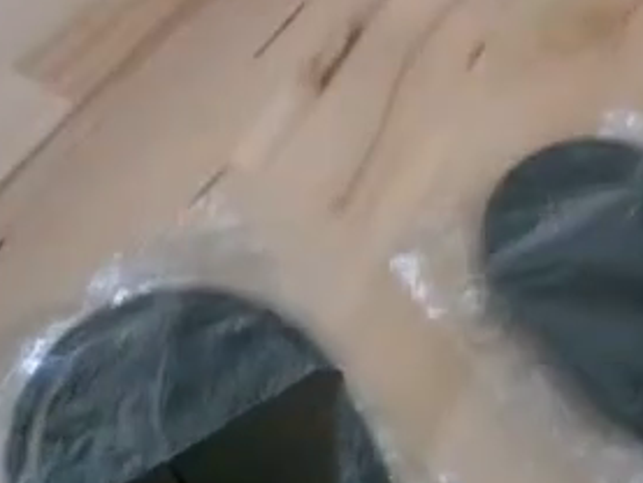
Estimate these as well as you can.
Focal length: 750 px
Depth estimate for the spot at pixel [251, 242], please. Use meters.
0.207
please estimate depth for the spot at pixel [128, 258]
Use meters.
0.204
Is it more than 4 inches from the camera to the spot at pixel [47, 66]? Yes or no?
yes
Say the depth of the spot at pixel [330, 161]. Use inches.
8.6
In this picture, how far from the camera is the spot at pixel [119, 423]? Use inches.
7.1
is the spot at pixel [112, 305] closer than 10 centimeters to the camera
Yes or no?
no
